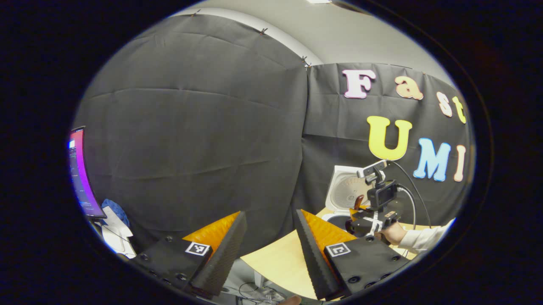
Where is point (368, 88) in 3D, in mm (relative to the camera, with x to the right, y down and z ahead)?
(816, -640, 789)

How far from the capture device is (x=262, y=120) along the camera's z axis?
83.9 cm

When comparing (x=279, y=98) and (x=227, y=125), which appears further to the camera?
(x=279, y=98)

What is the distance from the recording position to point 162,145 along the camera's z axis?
1.439 feet

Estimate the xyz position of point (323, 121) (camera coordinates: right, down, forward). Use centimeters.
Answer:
(44.3, -32.8, 107.0)

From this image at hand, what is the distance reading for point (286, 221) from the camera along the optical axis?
112.0cm

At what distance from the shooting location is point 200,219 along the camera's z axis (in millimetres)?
588

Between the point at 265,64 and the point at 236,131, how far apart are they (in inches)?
24.71

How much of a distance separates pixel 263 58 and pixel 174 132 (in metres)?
0.829

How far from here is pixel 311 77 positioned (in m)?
1.169

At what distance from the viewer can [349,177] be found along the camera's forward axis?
519 millimetres

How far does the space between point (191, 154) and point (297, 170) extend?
864mm

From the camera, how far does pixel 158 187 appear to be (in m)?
0.429

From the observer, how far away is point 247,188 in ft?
2.691

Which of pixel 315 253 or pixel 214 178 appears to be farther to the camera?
pixel 214 178

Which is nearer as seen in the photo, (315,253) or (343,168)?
(315,253)

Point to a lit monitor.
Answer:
(82, 173)

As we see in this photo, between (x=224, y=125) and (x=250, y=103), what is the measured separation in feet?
0.745
